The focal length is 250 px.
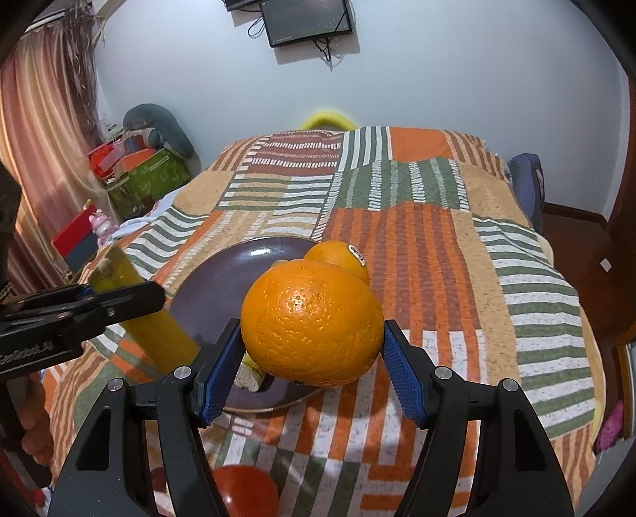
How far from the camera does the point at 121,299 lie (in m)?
0.100

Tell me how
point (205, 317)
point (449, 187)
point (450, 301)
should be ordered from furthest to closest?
1. point (449, 187)
2. point (205, 317)
3. point (450, 301)

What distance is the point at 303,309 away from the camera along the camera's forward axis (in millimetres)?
91

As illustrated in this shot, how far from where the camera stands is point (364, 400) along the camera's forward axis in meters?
0.156

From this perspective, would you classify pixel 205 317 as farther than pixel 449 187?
No

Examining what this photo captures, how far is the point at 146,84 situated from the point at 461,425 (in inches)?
76.52

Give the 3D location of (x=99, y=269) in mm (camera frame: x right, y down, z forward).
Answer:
(-116, 3, 98)

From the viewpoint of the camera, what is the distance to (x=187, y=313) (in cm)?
22.3

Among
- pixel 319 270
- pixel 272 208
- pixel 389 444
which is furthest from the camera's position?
pixel 272 208

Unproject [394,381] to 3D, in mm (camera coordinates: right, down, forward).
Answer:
(34, 48, 88)

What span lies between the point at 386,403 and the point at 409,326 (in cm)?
6.6

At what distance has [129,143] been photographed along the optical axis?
3.472ft

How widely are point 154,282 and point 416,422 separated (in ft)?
0.475

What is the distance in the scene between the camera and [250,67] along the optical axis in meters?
0.945

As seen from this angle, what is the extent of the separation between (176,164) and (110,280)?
1604mm

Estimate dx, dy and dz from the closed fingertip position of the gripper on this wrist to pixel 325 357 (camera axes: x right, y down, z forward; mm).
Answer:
(5, -1, -41)

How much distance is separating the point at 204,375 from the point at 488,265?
10.50 inches

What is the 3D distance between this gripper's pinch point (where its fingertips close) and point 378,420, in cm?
8.9

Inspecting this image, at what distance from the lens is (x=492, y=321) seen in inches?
6.56

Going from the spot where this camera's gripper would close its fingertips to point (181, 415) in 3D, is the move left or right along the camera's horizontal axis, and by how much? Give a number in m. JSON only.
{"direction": "left", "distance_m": 0.038}

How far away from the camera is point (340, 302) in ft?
0.307

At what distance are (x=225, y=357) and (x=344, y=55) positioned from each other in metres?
1.263

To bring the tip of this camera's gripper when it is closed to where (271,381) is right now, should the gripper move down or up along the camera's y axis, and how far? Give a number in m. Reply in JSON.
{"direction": "down", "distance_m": 0.054}

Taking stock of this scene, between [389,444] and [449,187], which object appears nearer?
[389,444]

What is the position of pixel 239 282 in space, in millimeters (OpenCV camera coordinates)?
(-75, 19, 253)

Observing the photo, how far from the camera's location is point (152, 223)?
14.37 inches

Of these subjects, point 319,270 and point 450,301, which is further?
point 450,301
